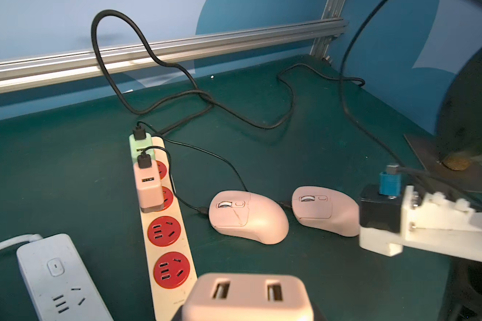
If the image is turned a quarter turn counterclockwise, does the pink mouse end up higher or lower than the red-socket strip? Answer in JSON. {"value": "higher"}
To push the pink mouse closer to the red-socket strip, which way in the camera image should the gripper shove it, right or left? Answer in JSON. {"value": "left"}
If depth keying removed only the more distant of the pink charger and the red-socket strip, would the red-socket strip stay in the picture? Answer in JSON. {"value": "no"}
